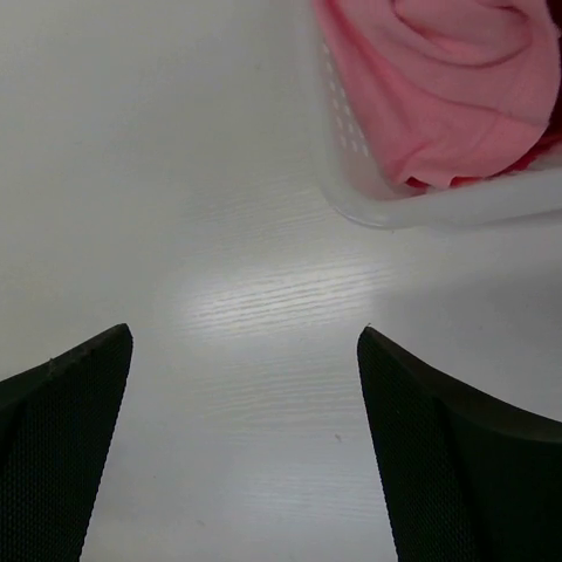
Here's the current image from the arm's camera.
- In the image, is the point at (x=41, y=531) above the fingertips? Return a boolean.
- False.
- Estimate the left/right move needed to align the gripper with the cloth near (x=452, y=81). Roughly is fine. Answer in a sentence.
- For the fingers to line up with the cloth near (x=452, y=81), the hand should shift 10cm to the right.
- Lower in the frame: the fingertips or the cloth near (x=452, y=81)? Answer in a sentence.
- The fingertips are lower in the frame.
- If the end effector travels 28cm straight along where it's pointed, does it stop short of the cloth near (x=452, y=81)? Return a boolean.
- false
